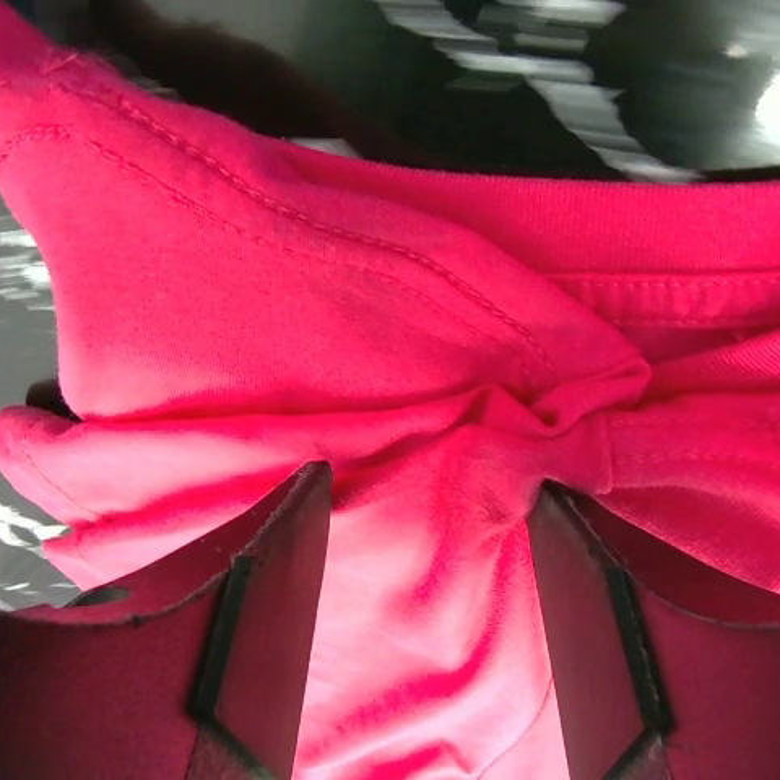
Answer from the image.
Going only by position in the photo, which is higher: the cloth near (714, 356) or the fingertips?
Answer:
the cloth near (714, 356)
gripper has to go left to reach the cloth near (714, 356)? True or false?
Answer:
false
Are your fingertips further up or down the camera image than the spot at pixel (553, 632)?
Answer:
up
